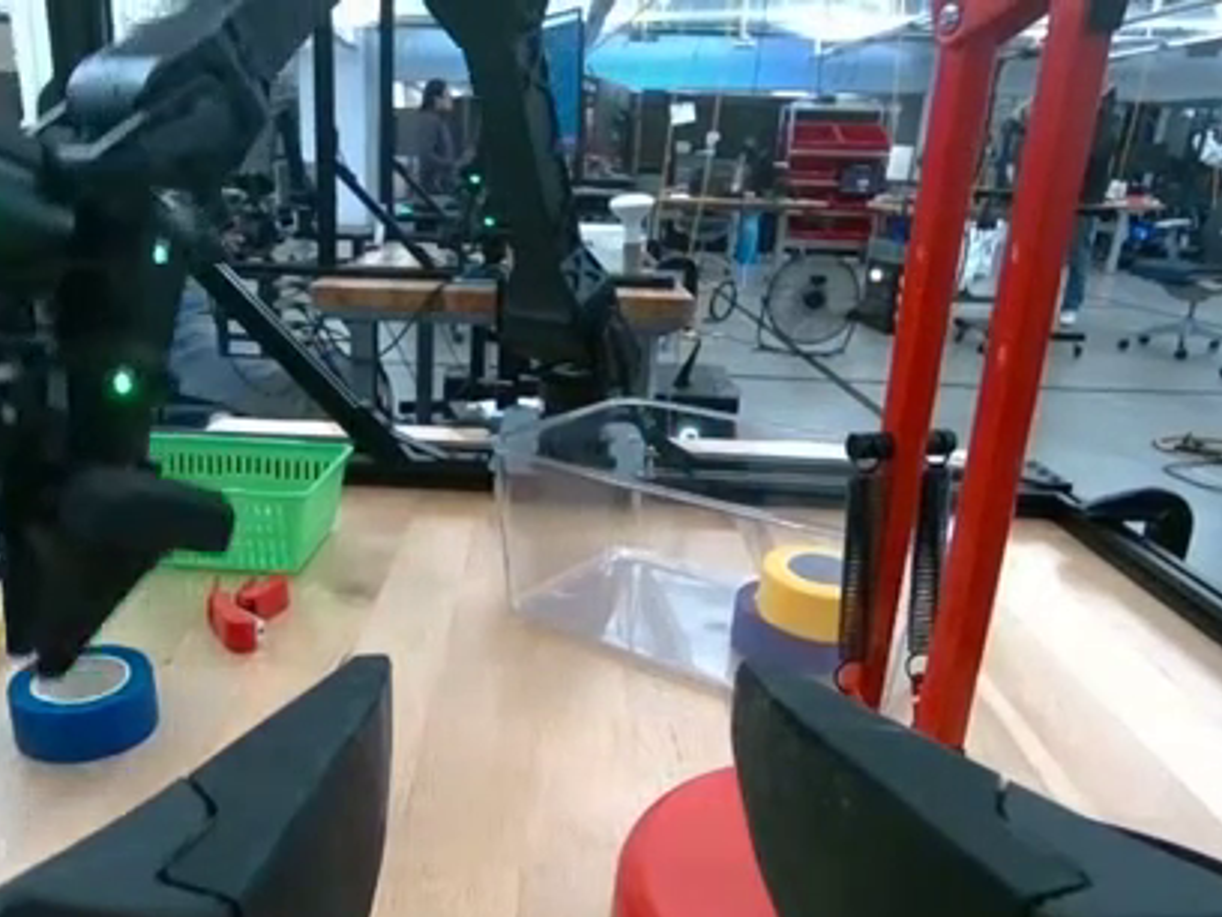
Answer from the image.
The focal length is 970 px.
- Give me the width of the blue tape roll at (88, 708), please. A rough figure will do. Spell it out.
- six centimetres
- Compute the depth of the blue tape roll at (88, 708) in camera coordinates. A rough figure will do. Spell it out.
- forty-one centimetres
